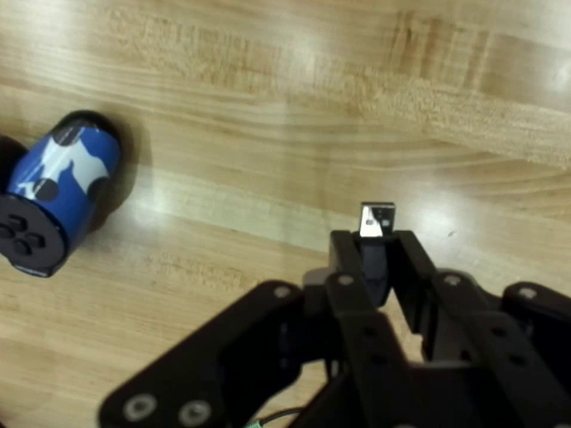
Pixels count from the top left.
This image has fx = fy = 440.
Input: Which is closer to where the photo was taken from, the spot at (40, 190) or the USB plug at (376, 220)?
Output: USB plug at (376, 220)
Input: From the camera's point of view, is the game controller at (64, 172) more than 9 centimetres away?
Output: yes
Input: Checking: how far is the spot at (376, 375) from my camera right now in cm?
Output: 8.1
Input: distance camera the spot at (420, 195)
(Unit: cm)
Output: 23.3
